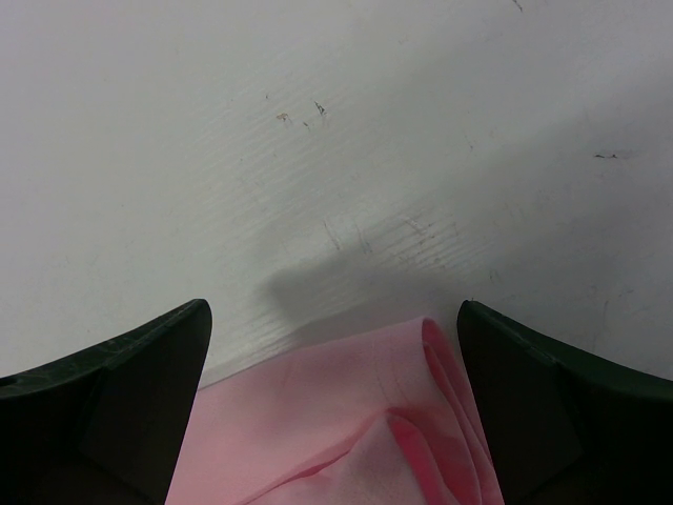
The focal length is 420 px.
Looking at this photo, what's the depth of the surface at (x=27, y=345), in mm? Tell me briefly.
Seen from the camera, the surface at (x=27, y=345) lies at a depth of 217 mm.
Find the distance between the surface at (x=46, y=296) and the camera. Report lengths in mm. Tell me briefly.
The depth of the surface at (x=46, y=296) is 212 mm.
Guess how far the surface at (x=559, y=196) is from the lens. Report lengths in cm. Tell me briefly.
The estimated depth of the surface at (x=559, y=196) from the camera is 13.7 cm.
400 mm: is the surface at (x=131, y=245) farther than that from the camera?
no
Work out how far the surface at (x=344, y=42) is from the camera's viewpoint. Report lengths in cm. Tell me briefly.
The camera sees the surface at (x=344, y=42) at a depth of 15.9 cm.
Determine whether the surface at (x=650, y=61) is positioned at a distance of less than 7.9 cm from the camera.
no
